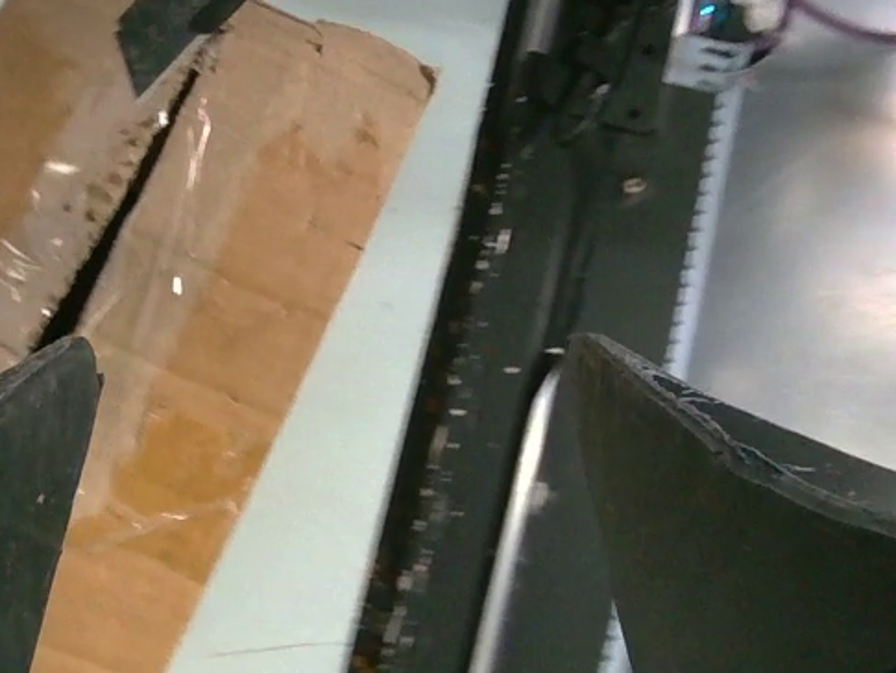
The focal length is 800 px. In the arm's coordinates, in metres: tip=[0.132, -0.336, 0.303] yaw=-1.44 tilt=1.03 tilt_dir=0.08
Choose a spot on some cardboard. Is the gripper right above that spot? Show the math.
Cardboard: pixel (302, 97)
Going straight down, the gripper lands at: (308, 360)
Gap right in the picture ≈ -0.003 m
Gap up in the picture ≈ 0.078 m
Picture right, in the arm's axes = (cos(yaw), sin(yaw)) = (cos(-1.44), sin(-1.44)) = (0.130, -0.991)
Picture up, in the arm's axes = (-sin(yaw), cos(yaw)) = (0.991, 0.130)
Move = gap right × picture right + gap up × picture up = -0.003 × (0.130, -0.991) + 0.078 × (0.991, 0.130) = (0.077, 0.013) m
New position = tip + move = (0.132, -0.336) + (0.077, 0.013) = (0.209, -0.323) m
Length of the move = √(0.077² + 0.013²) = 0.078 m
Lined up (within 0.02 m)? 0.078 ≥ 0.02, so no
